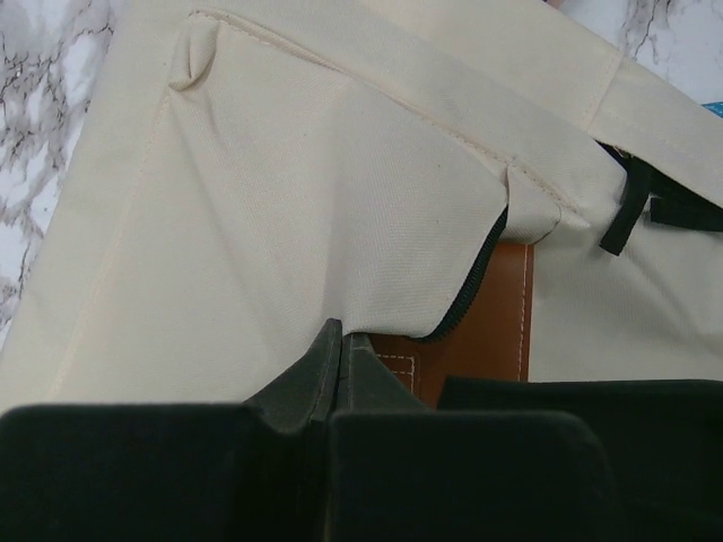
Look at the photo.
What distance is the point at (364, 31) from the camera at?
Approx. 19.6 centimetres.
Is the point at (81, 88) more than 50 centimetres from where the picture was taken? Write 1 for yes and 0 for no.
0
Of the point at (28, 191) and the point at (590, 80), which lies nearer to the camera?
The point at (590, 80).
